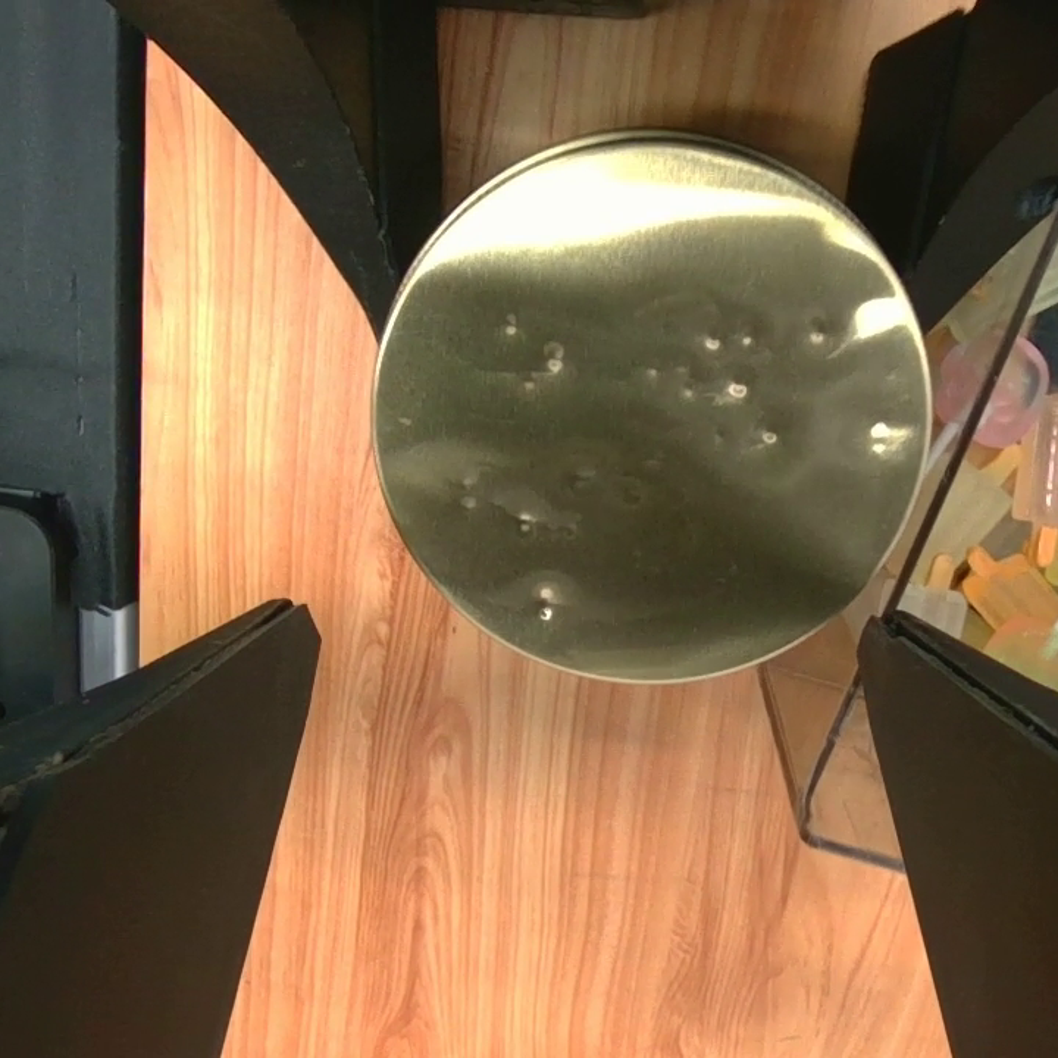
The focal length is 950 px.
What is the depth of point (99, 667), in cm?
22.6
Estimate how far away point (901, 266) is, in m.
0.151
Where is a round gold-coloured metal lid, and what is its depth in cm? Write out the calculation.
Pixel: (654, 398)
Opposite edges: (375, 407), (929, 407)
Size in pixels = 929 - 375 = 554 px
Actual size ≈ 8.1 cm
Depth = focal length · actual size / size in pixels = 950 · 8.1 / 554 = 13.9 cm
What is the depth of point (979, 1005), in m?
0.104
